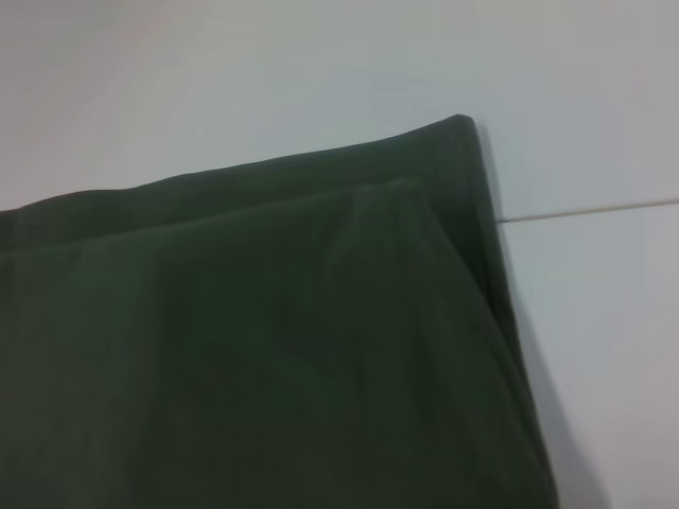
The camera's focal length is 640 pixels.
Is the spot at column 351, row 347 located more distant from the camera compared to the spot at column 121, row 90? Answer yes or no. No
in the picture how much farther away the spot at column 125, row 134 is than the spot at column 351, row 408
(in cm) Approx. 17.1 cm
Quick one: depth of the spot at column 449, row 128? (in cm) Approx. 34.4 cm
